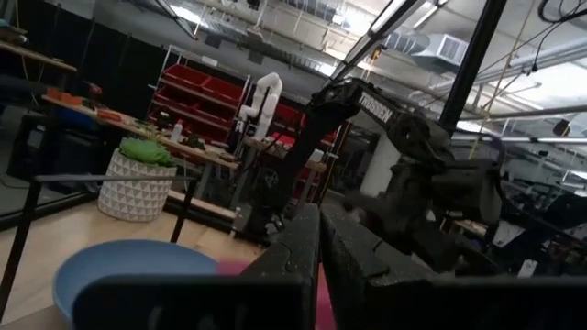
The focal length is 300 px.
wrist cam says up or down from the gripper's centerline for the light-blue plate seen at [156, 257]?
down
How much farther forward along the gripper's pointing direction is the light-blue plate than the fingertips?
about 229 mm
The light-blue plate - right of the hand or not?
no
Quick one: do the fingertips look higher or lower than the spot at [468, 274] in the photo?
higher
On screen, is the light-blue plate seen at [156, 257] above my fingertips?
no
